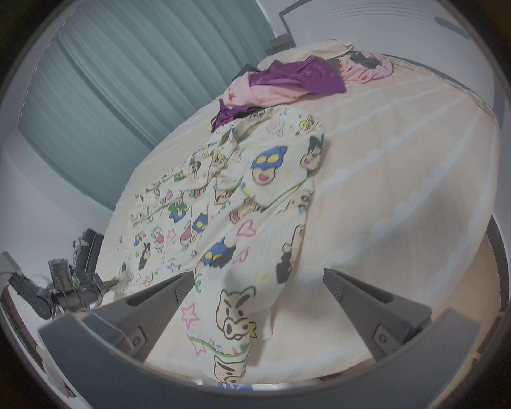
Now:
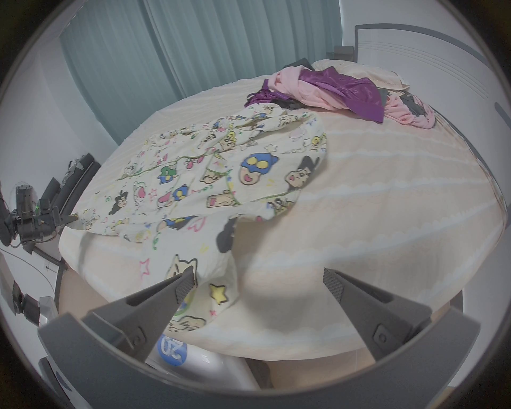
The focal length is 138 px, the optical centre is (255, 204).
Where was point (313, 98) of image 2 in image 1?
[271, 98]
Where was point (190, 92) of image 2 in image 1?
[159, 138]
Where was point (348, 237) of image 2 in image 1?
[367, 222]
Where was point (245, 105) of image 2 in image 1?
[212, 131]
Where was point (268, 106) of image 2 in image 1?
[234, 123]
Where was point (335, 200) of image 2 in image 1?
[338, 189]
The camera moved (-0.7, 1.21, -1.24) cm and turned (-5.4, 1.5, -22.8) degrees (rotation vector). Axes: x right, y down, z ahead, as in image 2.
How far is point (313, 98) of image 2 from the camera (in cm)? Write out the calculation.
In image 1: (271, 98)
Lens distortion: too large to triangulate
Estimated depth: about 27.8 cm
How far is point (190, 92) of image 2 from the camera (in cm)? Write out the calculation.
In image 1: (159, 138)
Lens distortion: too large to triangulate
Estimated depth: about 117.9 cm
